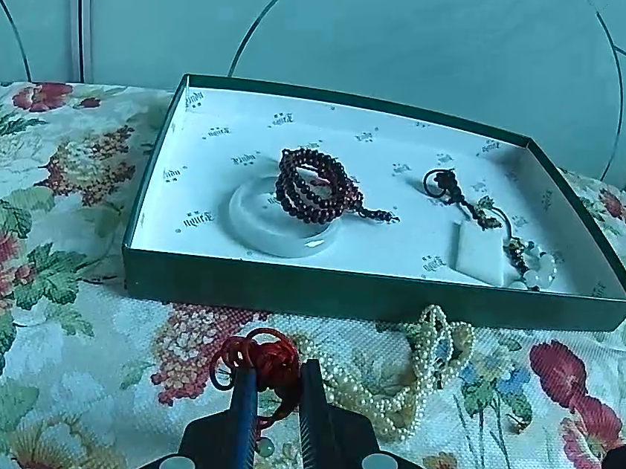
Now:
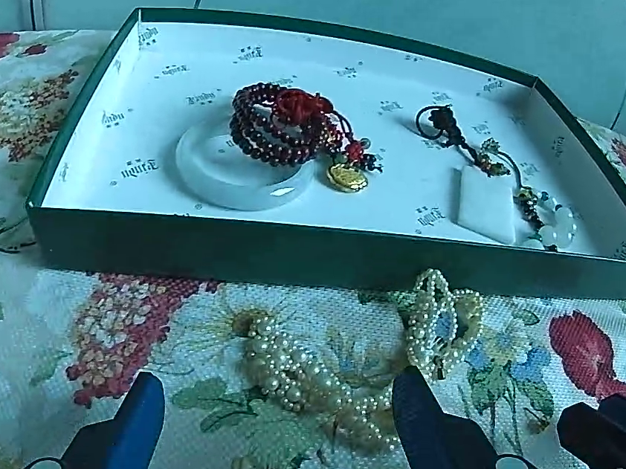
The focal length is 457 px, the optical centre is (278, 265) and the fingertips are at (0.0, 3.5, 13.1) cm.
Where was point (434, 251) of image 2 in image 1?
[436, 291]
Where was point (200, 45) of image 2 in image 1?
[239, 110]
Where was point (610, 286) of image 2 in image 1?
[585, 319]
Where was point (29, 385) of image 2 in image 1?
[119, 388]
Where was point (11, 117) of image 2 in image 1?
[78, 165]
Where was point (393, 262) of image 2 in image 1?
[403, 299]
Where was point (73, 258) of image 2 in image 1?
[150, 290]
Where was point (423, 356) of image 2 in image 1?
[426, 371]
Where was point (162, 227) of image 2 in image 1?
[222, 268]
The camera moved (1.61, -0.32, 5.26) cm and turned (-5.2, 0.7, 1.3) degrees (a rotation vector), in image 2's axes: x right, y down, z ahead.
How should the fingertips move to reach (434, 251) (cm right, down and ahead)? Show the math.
Match in image 1: (436, 291)
Lens distortion: small
Without the rotation = (436, 291) rotated by (5.2, -0.7, -1.3) degrees = (430, 246)
Shift in y = 246 − 251 = -5 px, too small to triangulate
Depth by eye ≈ 17.0 cm
Right of the camera ≈ 6.1 cm
Down from the camera ≈ -0.6 cm
From the fingertips = (right, down, depth) − fingertips = (6.1, -0.6, 17.0) − (0.0, 3.5, 13.1) = (6.1, -4.1, 3.9) cm
Between the fingers? no
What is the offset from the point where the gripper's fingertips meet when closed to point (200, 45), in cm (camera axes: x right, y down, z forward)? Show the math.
Match in image 1: (239, 110)
Lens distortion: too large to triangulate
Depth by eye ≈ 29.7 cm
Right of the camera ≈ -5.6 cm
Down from the camera ≈ -15.8 cm
From the fingertips = (right, down, depth) − fingertips = (-5.6, -15.8, 29.7) − (0.0, 3.5, 13.1) = (-5.6, -19.3, 16.6) cm
Between the fingers? no
